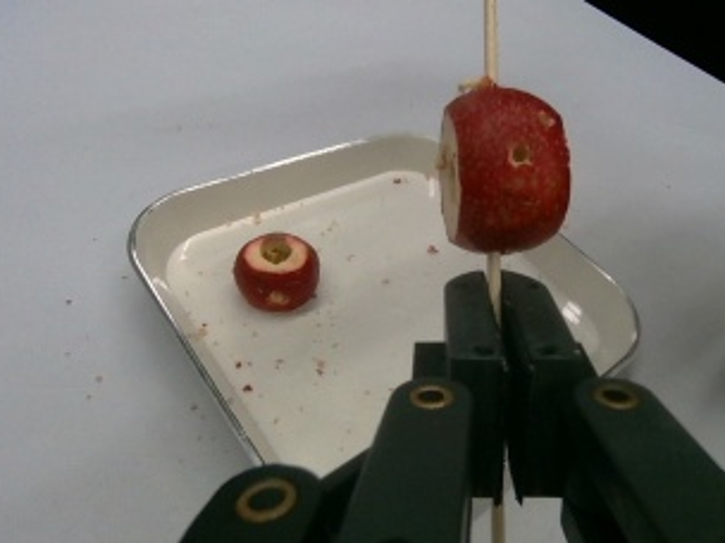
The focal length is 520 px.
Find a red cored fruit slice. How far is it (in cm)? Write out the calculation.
Location: (277, 267)
Edge pixels: (234, 271), (318, 271)
Apparent size = 318 - 234 = 84 px
Physical size ≈ 2.8 cm
Depth = focal length × physical size / apparent size = 520 × 2.8 / 84 = 17.3 cm
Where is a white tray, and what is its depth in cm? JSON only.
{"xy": [304, 367], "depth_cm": 17.4}
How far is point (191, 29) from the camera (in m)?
0.315
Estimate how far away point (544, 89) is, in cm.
36.6
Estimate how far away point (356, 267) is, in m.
0.209
